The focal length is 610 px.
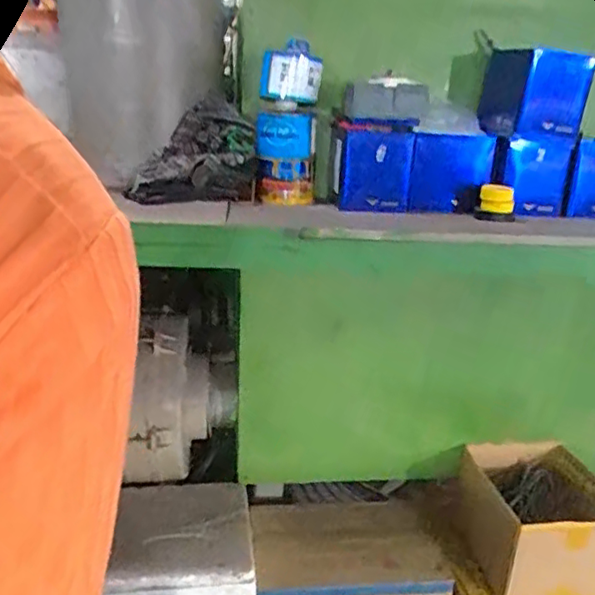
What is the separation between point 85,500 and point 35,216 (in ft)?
0.267

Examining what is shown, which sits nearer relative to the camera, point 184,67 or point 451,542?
point 184,67

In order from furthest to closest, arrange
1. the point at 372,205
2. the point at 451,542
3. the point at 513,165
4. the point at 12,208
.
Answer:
the point at 451,542 > the point at 513,165 > the point at 372,205 > the point at 12,208

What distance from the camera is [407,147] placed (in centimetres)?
100.6

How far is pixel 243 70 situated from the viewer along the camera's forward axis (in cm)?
106.8

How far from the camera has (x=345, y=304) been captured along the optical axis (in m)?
1.349

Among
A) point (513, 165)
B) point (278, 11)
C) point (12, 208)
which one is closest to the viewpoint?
point (12, 208)

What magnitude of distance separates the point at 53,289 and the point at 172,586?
1146 millimetres

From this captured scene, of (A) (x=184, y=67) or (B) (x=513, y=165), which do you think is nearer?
(A) (x=184, y=67)

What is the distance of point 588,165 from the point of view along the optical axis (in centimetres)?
136.7

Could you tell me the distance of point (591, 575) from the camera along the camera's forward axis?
1.304 m

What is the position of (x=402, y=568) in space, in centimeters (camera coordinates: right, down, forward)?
(22.8, 58.7, 131.6)

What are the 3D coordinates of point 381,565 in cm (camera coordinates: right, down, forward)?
(18.2, 58.3, 132.4)

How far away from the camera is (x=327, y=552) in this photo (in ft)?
4.483

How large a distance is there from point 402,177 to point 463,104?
24.9cm

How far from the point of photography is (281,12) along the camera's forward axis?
39.84 inches

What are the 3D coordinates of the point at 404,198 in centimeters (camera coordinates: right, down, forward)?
(18.8, -17.4, 107.0)

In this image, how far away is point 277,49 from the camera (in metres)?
1.008

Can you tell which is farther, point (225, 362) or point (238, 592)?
point (225, 362)

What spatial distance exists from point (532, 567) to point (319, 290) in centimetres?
73.3

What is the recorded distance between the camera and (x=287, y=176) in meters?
1.094

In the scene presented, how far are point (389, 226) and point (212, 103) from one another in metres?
0.386

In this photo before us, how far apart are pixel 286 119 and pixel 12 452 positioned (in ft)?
3.200
